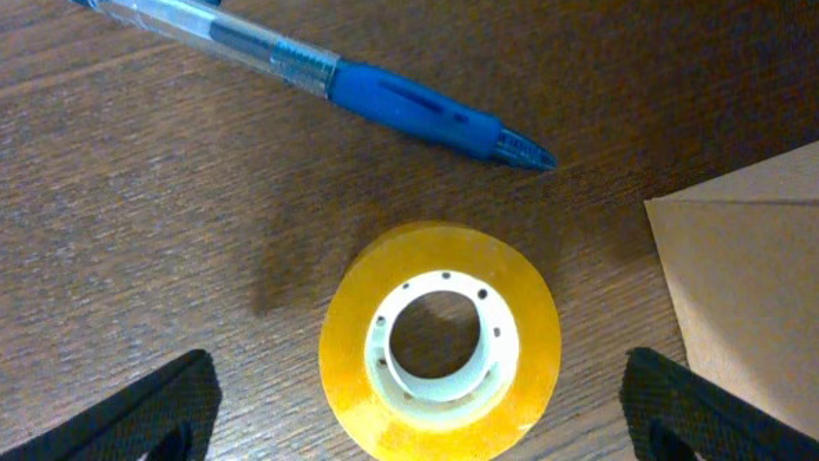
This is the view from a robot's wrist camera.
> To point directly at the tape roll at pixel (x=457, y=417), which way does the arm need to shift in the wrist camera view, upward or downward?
Down
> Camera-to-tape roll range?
0.102m
